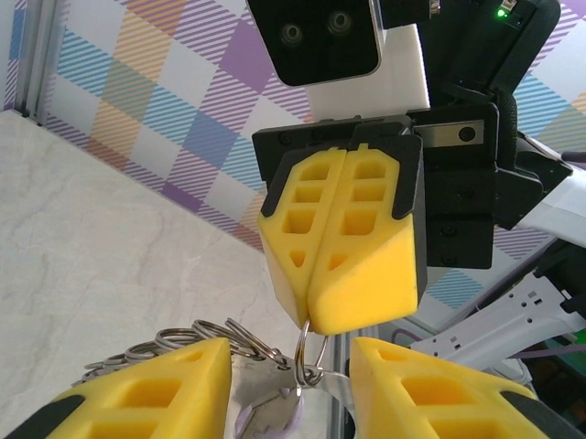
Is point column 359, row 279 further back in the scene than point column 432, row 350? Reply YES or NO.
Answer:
NO
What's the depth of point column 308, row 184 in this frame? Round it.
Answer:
approx. 5 inches
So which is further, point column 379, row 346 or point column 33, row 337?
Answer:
point column 33, row 337
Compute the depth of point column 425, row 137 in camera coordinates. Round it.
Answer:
approx. 6 inches
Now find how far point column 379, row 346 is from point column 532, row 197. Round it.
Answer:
approx. 8 inches
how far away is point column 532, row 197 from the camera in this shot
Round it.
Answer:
approx. 9 inches
